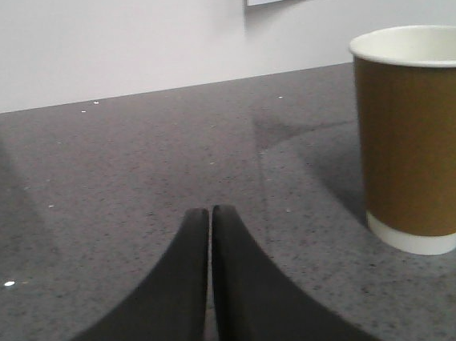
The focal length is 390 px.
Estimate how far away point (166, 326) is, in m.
0.06
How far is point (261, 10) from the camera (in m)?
0.62
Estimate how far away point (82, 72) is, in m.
0.61
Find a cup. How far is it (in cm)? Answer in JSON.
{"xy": [413, 70], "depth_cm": 20.3}
